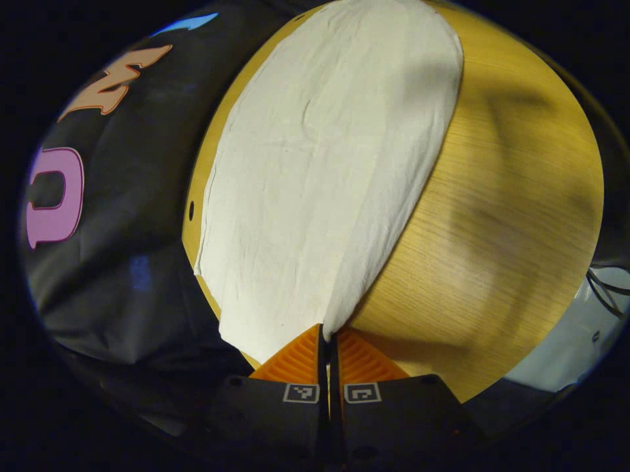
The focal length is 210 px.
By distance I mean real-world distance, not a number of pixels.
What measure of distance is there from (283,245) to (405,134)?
12.5 centimetres

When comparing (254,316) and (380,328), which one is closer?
(380,328)

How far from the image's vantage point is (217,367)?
37.6 cm

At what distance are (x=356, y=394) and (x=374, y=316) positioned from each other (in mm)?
65

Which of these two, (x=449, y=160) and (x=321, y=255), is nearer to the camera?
(x=449, y=160)

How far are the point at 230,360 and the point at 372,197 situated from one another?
53.6 centimetres

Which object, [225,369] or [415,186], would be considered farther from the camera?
[225,369]

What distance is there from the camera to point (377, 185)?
10.7 centimetres

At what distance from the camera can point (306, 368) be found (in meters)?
0.081

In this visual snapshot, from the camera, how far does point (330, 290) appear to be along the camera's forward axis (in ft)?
0.430

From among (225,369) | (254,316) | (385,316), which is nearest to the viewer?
(385,316)

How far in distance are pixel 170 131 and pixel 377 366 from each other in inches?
25.92

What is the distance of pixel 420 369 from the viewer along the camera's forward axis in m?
0.088

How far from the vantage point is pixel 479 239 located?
2.88 inches

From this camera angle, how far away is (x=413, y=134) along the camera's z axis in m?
0.089

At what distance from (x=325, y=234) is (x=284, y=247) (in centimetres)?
4.5

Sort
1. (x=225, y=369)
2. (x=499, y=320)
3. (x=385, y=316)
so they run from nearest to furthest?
(x=499, y=320) → (x=385, y=316) → (x=225, y=369)

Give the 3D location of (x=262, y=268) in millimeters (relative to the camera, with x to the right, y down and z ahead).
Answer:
(-50, 34, 189)

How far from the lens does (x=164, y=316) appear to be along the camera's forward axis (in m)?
0.467

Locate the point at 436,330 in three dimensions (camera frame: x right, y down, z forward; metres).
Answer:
(0.063, 0.057, 0.086)

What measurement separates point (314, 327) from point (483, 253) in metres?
0.111

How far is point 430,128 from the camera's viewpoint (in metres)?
0.082

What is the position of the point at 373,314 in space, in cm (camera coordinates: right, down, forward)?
(3.5, 5.4, 11.4)
